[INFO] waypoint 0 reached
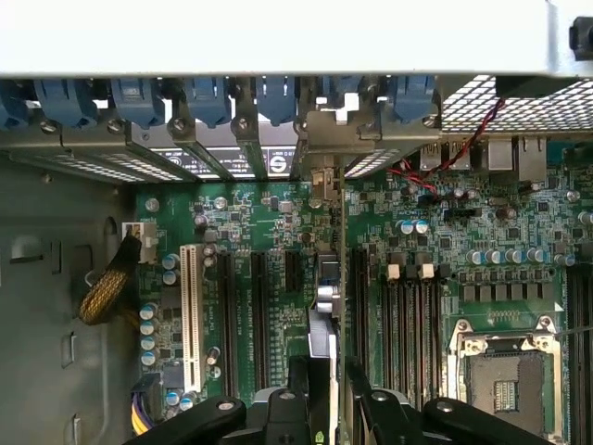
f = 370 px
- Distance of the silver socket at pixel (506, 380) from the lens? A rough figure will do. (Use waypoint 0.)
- 233 millimetres.
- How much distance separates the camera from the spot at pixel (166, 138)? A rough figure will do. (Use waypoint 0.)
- 120 millimetres.
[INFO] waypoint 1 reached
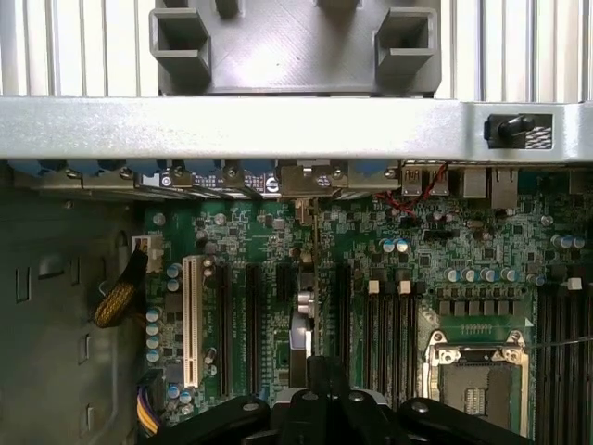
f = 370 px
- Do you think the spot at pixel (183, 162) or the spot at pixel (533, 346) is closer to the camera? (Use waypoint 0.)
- The spot at pixel (183, 162).
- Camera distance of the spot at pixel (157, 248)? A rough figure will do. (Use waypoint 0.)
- 223 millimetres.
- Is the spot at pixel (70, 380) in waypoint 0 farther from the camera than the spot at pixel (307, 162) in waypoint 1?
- Yep.
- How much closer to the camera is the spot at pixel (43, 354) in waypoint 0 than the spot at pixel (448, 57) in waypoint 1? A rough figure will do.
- 128 millimetres.
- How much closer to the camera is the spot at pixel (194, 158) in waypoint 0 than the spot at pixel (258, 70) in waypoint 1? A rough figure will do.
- 117 millimetres.
